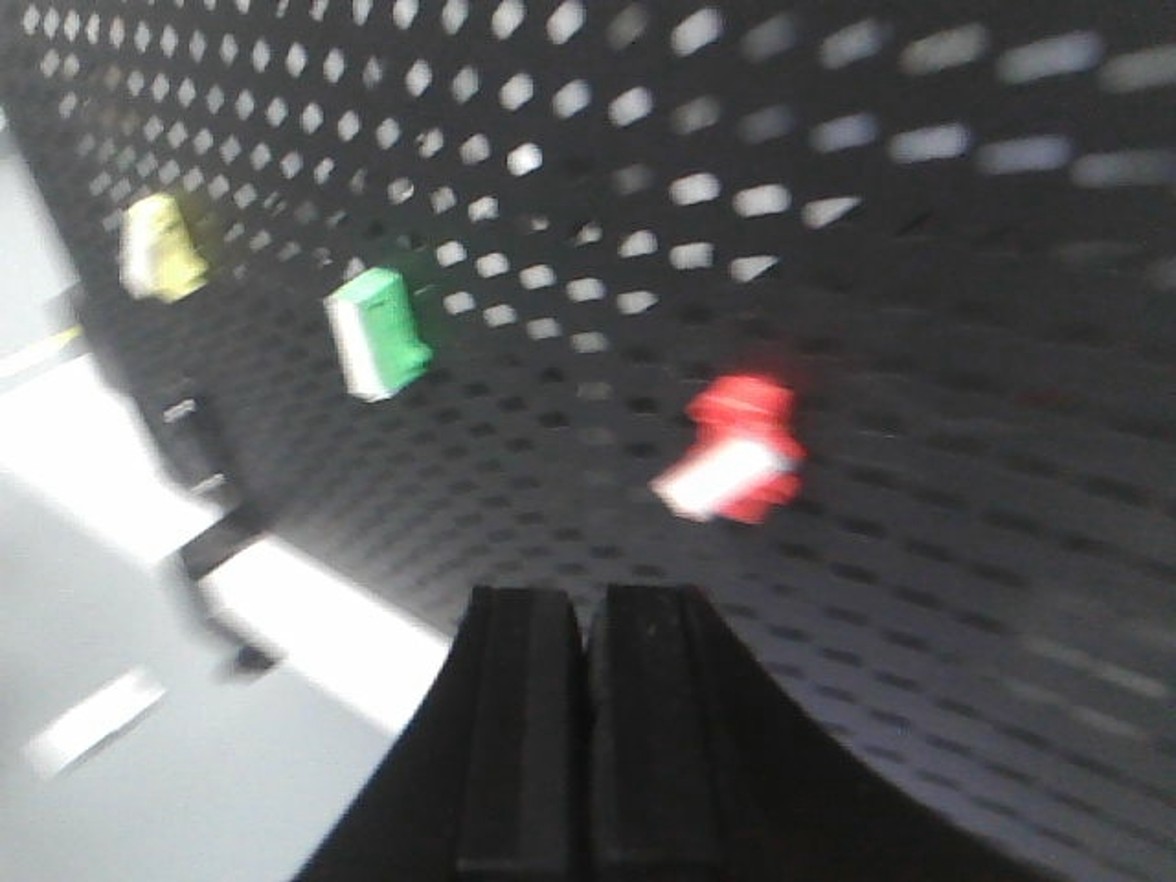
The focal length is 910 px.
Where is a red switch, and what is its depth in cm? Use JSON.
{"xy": [737, 473], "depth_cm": 22.4}
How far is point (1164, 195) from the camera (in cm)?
15.4
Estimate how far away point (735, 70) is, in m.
0.189
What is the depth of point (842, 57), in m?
0.174
